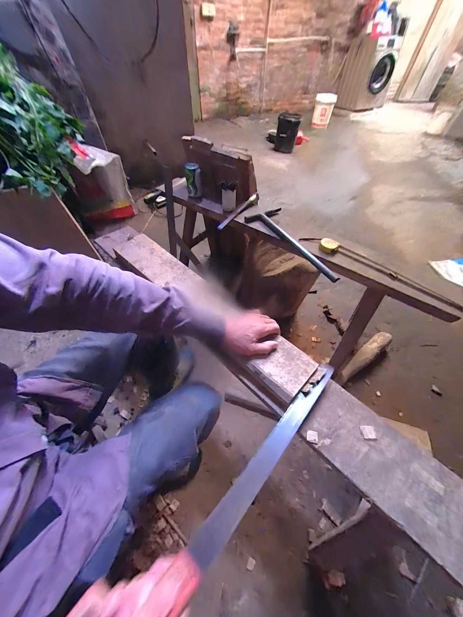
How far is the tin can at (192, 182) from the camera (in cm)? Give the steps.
Opposite edges: (191, 162), (195, 198)
Physical size: about 15.5 cm
Size in pixels = sqrt((195 - 191)^2 + (198 - 162)^2) = 36 px
Focal length: about 210 px
Depth = focal length * physical size / size in pixels = 210 * 15.5 / 36 = 90.4 cm
